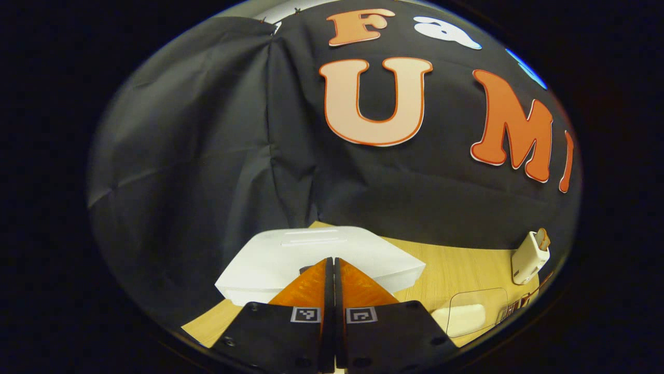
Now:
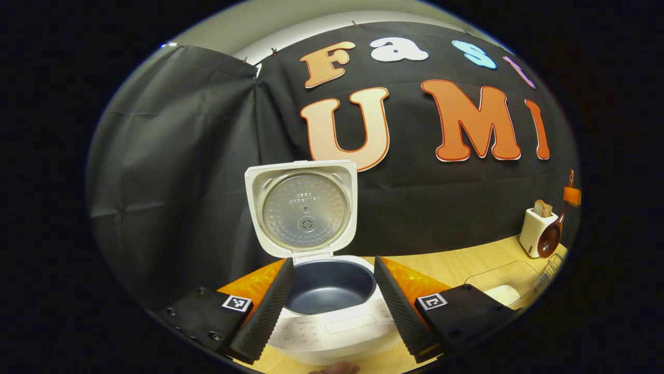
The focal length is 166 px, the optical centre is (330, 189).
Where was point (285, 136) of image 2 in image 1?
[298, 93]
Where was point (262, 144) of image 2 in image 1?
[271, 100]
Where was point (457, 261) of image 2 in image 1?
[452, 260]
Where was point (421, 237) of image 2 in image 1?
[426, 229]
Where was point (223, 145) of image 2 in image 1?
[226, 100]
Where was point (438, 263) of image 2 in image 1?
[434, 258]
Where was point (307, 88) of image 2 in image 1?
[331, 45]
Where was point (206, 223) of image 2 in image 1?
[201, 187]
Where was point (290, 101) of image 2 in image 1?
[309, 57]
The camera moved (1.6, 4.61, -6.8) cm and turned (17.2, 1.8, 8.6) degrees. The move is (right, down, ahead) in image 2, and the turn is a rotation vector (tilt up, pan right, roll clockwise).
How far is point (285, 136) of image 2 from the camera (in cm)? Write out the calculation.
In image 1: (298, 93)
Lens distortion: too large to triangulate
Depth: about 71.1 cm
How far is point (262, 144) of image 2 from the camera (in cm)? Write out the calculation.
In image 1: (271, 100)
Lens distortion: too large to triangulate
Depth: about 70.8 cm
